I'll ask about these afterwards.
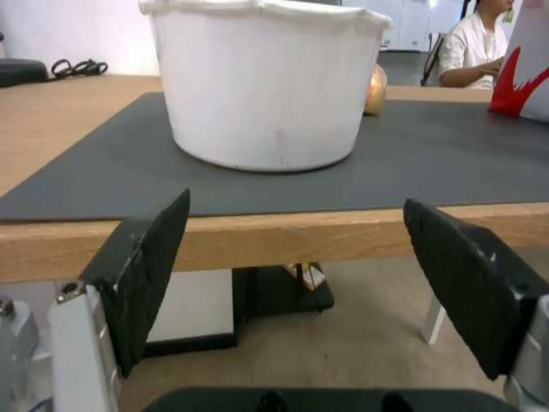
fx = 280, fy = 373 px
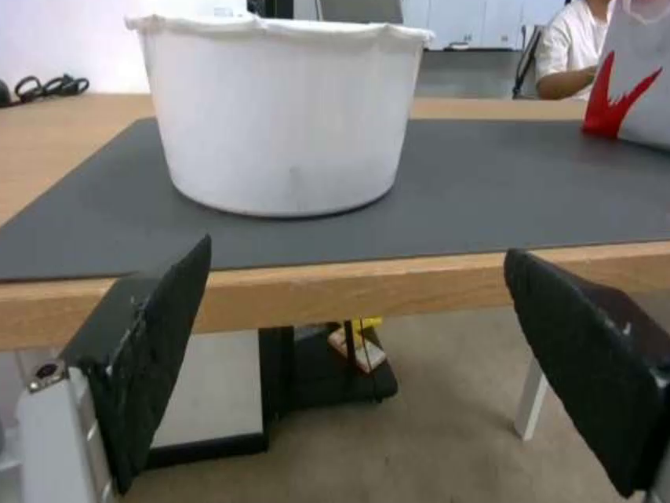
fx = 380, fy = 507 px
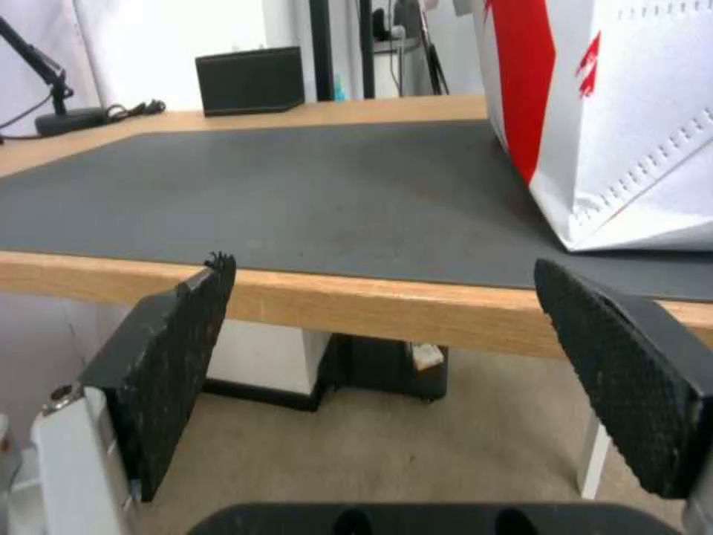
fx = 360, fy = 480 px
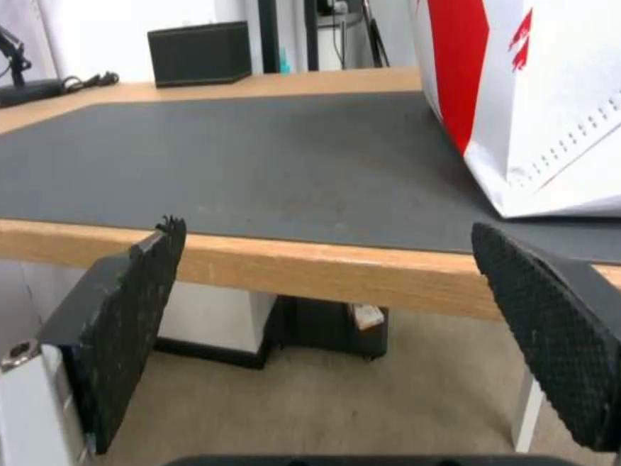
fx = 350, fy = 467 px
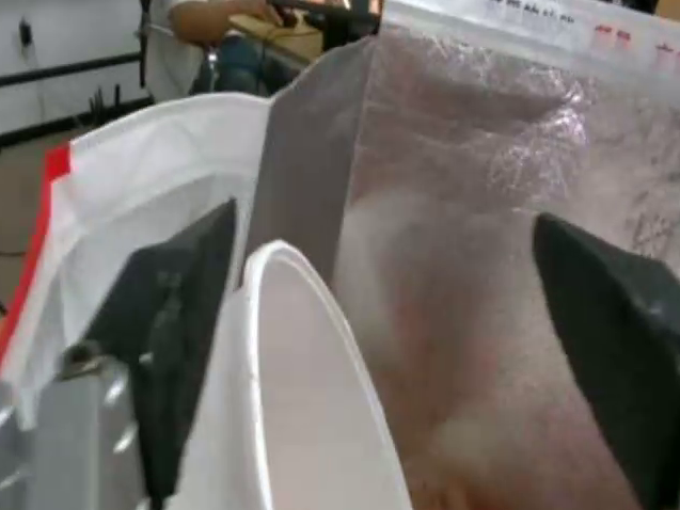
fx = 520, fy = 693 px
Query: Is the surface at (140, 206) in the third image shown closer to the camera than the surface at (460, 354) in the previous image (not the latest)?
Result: Yes
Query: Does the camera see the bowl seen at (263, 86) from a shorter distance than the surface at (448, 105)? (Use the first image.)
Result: Yes
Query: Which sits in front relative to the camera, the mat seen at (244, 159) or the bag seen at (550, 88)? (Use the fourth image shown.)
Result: bag
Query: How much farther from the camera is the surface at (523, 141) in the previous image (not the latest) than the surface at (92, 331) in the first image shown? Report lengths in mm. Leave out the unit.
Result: 151
